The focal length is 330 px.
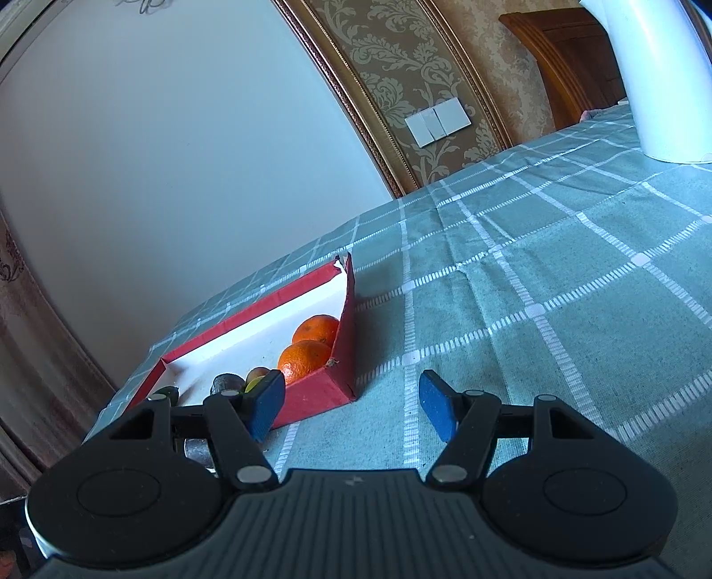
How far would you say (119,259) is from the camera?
88.8cm

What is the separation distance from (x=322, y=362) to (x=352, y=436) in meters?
0.054

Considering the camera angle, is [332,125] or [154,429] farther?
[332,125]

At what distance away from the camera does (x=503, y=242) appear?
0.938 feet

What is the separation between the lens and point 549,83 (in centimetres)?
73.5

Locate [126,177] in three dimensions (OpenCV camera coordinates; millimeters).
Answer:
(-697, -370, 808)

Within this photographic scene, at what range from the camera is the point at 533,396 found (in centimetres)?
14.3

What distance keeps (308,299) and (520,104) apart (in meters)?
0.955

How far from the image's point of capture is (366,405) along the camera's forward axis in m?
0.205

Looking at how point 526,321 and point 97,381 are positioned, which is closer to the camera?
point 526,321

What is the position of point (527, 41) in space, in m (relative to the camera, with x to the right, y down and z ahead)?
(0.535, -0.781, 0.684)

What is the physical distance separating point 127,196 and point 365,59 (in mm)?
801

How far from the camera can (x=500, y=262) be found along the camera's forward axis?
0.259 m

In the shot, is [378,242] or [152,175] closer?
[378,242]

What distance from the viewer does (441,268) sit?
306 millimetres

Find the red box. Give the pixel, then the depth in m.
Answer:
(329, 397), 0.211 m

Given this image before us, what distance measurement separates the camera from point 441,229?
15.31 inches

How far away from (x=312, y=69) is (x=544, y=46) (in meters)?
0.713
